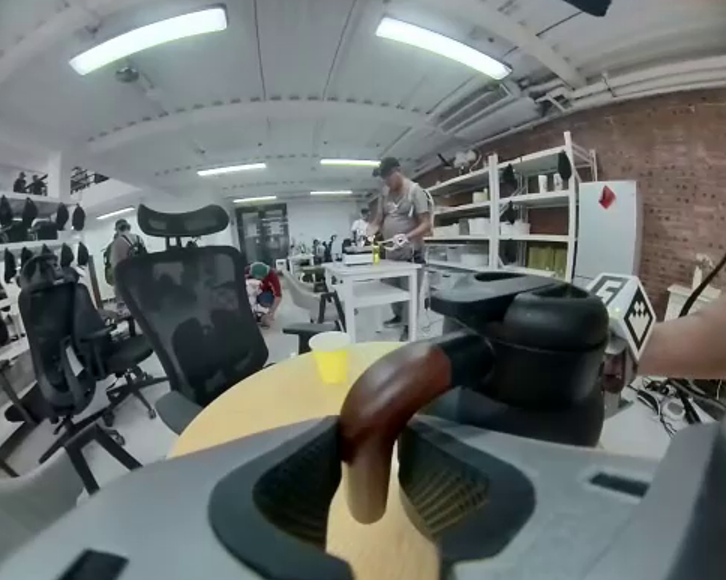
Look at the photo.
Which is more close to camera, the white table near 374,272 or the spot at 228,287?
spot at 228,287

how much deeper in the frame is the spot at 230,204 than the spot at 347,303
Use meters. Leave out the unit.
3.77

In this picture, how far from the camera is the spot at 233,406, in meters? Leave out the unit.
0.30

